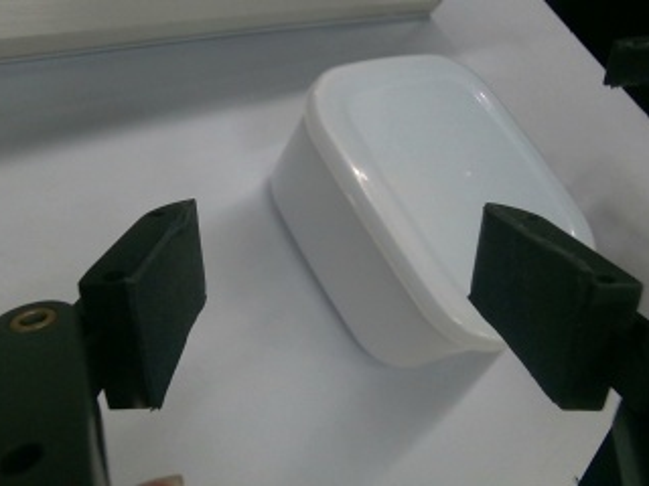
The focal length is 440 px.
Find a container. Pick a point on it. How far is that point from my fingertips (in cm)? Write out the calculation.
Where the fingertips would meet: pixel (329, 224), depth ≈ 10.8 cm
Container: pixel (408, 203), depth ≈ 15.9 cm
Forward = object depth − fingertip depth = 15.9 − 10.8 = 5.1 cm
Right of the fingertips ≈ 3.1 cm
Down from the fingertips ≈ -1.0 cm
Distance = √(forward² + right² + down²) = √(5.1² + 3.1² + (-1.0)²) = 6.1 cm
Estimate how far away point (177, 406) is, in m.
0.155
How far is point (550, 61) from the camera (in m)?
0.439
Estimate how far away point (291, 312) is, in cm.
19.1
